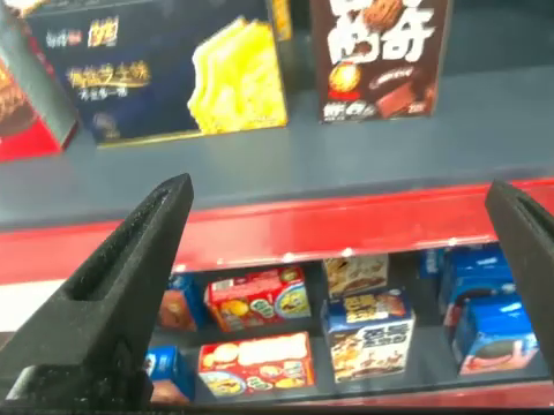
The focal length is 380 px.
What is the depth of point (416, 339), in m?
0.613
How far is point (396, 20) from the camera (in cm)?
25.1
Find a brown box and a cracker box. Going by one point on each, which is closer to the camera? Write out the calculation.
Brown box: at (380, 36), depth ~ 25.9 cm
Cracker box: at (256, 364), depth ~ 52.4 cm
Comparison: 25.9 < 52.4
Closer to the camera: brown box
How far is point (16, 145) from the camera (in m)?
0.312
